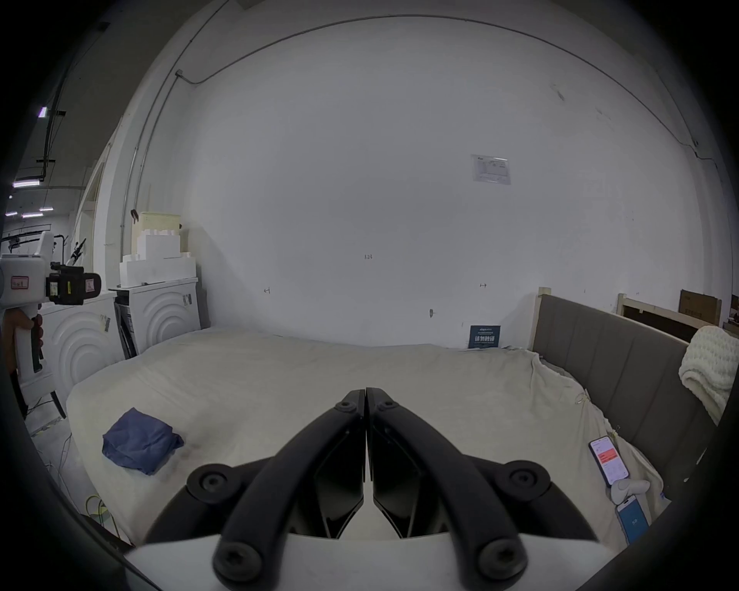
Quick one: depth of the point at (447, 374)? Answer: Approx. 79.0 centimeters
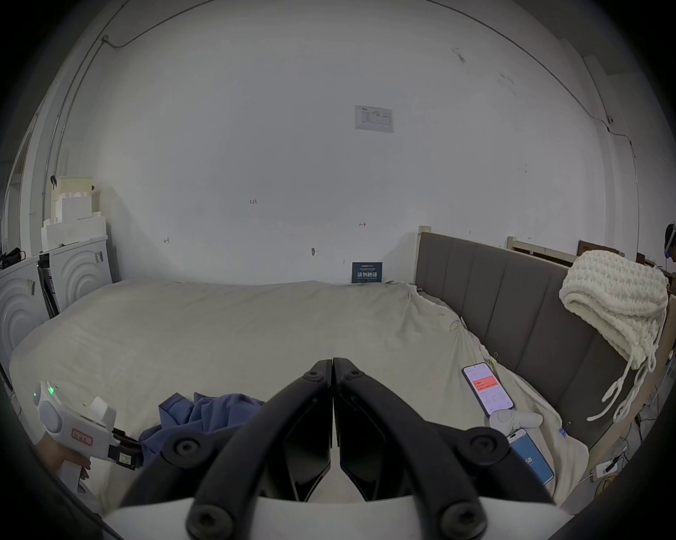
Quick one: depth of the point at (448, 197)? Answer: Approx. 113.2 centimeters
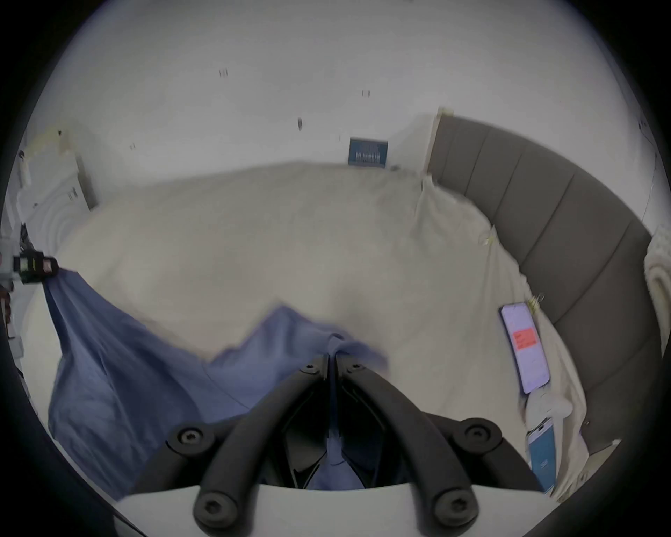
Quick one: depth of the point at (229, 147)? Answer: Approx. 71.8 centimeters
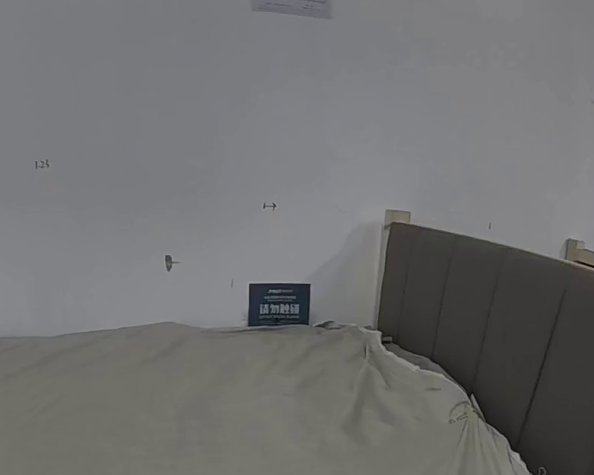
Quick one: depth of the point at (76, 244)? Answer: Approx. 104.9 centimeters
